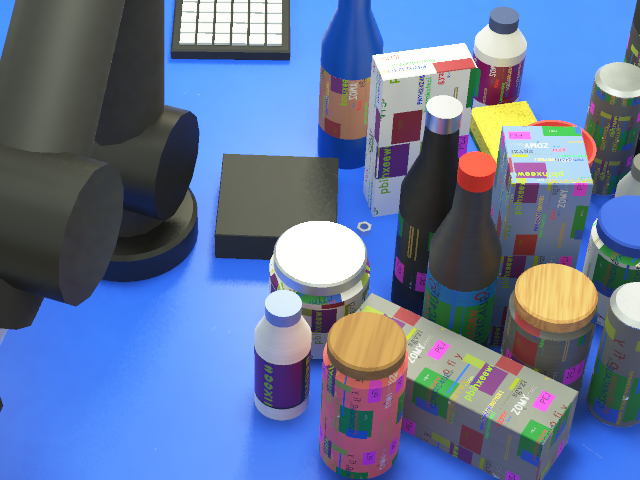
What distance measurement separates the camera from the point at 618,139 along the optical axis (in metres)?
1.46

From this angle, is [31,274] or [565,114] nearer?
[31,274]

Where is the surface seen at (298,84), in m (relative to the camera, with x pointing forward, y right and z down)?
(1.633, -0.023, -0.167)

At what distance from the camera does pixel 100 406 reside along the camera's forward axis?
1311mm

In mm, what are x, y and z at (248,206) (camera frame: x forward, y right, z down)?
(1449, -68, -32)

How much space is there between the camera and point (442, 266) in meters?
1.25

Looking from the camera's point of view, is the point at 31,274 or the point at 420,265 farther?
the point at 420,265

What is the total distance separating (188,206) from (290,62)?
28.7cm

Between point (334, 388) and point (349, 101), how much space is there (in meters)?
0.38

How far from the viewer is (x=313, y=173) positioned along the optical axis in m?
1.49

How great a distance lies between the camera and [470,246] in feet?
4.05

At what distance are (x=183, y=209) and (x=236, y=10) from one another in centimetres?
34.5

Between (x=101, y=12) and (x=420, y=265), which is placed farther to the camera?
(x=420, y=265)

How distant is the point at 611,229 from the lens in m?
1.33

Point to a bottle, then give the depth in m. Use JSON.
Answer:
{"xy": [465, 255], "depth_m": 1.240}

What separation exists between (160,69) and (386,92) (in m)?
0.21

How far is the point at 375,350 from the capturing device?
1177 mm

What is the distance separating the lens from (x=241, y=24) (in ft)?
5.50
